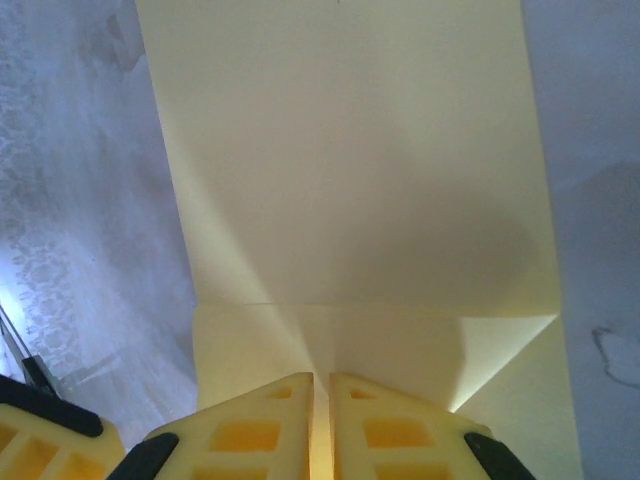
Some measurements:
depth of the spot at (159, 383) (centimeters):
18.1
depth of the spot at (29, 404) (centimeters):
10.3
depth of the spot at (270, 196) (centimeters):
9.8
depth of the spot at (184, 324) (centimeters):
14.9
